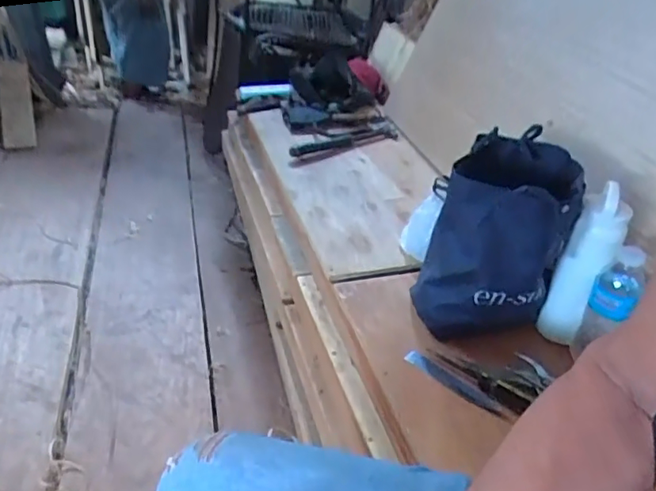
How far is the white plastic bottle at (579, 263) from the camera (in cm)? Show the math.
Edge pixels: (617, 182), (551, 341)
Physical size ≈ 23.3 cm
Size in the image = √((617 − 551)² + (341 − 182)²) = 172 px
Focal length ≈ 550 px
Depth = focal length × physical size ÷ size in the image = 550 × 23.3 ÷ 172 = 74.5 cm
